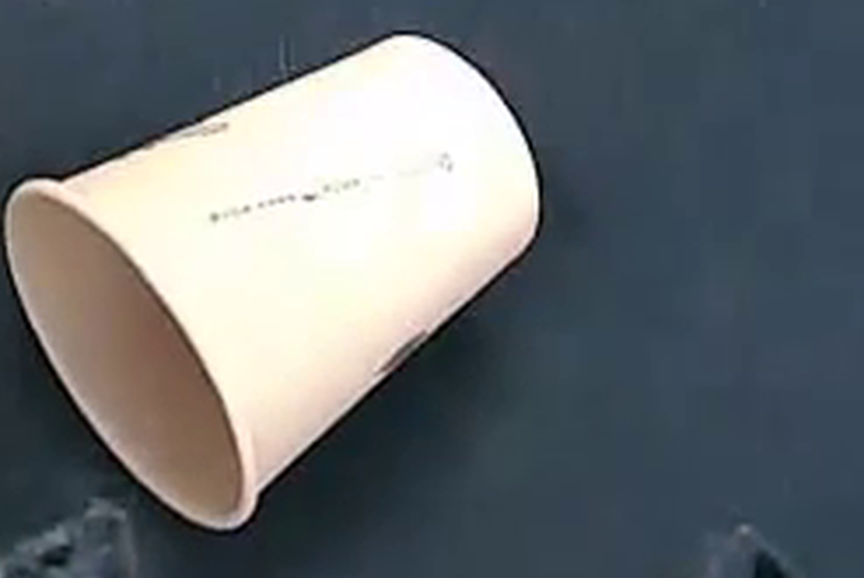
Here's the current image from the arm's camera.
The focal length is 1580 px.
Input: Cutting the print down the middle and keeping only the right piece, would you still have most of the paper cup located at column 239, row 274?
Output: no
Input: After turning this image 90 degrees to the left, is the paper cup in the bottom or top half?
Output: bottom
